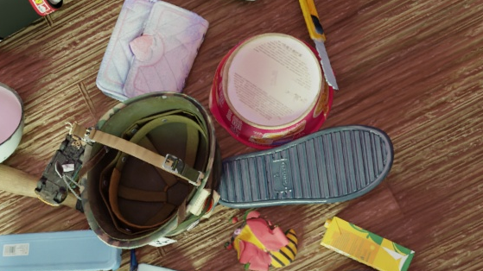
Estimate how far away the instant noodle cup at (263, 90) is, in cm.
113.5
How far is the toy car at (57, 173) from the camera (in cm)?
115.2
